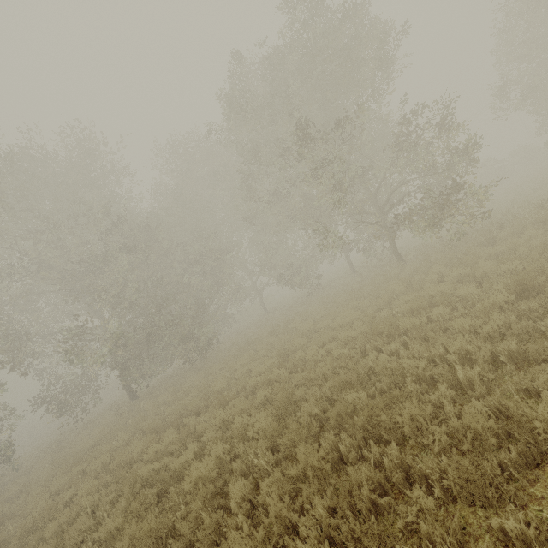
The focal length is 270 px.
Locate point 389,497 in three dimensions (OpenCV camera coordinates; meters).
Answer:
(1.41, 2.74, 3.35)

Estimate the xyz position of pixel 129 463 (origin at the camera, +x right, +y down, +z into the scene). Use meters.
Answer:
(-4.62, 6.07, 8.77)

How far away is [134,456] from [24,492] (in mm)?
6811

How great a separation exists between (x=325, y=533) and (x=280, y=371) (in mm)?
5398

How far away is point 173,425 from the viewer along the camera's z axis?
959 cm

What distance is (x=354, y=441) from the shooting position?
176 inches

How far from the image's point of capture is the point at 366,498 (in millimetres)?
3441

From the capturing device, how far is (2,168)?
16406 mm

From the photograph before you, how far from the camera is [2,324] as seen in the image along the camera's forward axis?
1448 centimetres

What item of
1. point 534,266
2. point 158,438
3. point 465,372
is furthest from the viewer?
point 158,438

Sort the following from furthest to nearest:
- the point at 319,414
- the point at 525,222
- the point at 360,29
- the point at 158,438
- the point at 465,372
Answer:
the point at 360,29
the point at 525,222
the point at 158,438
the point at 319,414
the point at 465,372

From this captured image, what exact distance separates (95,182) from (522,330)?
72.7ft

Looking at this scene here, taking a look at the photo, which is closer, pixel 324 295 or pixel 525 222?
pixel 525 222

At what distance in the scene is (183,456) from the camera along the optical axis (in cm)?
649

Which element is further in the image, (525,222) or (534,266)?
(525,222)

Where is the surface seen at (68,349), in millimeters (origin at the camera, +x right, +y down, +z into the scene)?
(-10017, 3686, 13328)

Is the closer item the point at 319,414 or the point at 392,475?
the point at 392,475

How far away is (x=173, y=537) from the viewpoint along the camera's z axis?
488 cm

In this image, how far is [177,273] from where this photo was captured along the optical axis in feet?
61.4

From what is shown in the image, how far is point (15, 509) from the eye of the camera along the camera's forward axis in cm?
1015

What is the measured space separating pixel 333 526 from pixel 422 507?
113 centimetres

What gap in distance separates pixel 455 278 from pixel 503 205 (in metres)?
11.1

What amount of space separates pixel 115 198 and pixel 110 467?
658 inches
